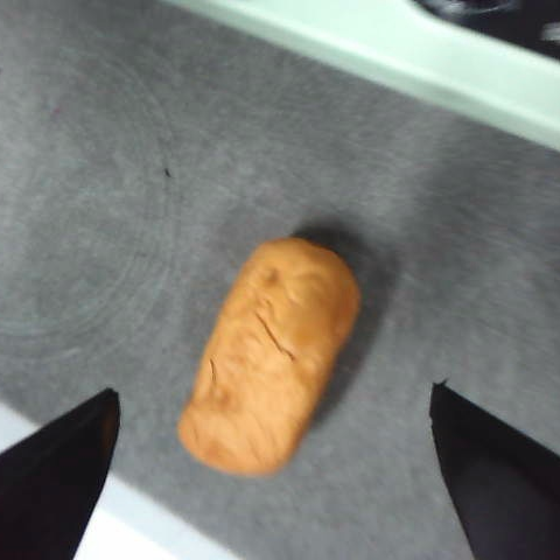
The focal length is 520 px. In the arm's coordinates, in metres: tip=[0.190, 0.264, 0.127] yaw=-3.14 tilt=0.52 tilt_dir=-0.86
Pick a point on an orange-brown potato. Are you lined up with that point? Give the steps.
Orange-brown potato: pixel (289, 312)
Spot straight below the gripper: (341, 365)
Offset right in the picture ~ -0.017 m
Offset up in the picture ~ 0.019 m
Picture right, in the arm's axes = (cos(yaw), sin(yaw)) = (cos(-3.14), sin(-3.14)) = (-1.000, -0.002)
Picture up, in the arm's axes = (-sin(yaw), cos(yaw)) = (0.002, -1.000)
Move = offset right * picture right + offset up * picture up = -0.017 * (-1.000, -0.002) + 0.019 * (0.002, -1.000) = (0.017, -0.019) m
Goal = tip + move = (0.190, 0.264) + (0.017, -0.019) = (0.207, 0.245) m
Distance to move = sqrt(0.017**2 + (-0.019)**2) = 0.025 m
Lined up (within 0.02 m)? 0.025 >= 0.02, so no
